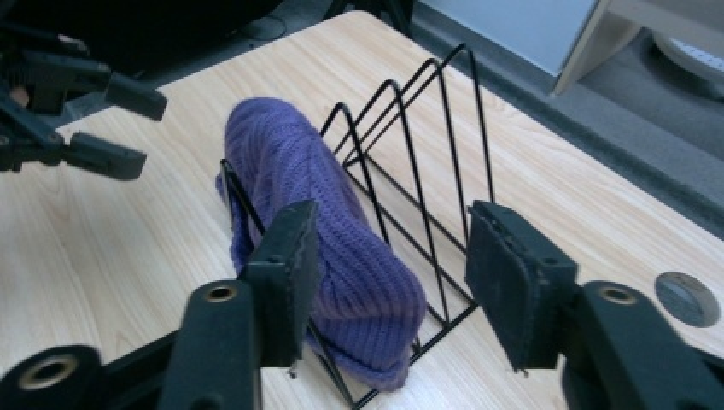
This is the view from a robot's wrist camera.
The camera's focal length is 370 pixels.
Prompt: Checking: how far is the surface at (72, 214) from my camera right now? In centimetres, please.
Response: The camera is 35.3 centimetres from the surface at (72, 214).

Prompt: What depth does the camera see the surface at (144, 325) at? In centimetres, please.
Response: I'd say 29.4 centimetres.

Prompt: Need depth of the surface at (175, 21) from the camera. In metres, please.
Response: Its depth is about 1.279 metres.

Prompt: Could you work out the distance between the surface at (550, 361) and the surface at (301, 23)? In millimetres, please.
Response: About 1824 millimetres apart.

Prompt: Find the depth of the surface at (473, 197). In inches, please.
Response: About 14.7 inches from the camera.

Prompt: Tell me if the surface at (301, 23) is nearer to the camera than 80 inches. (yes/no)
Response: yes

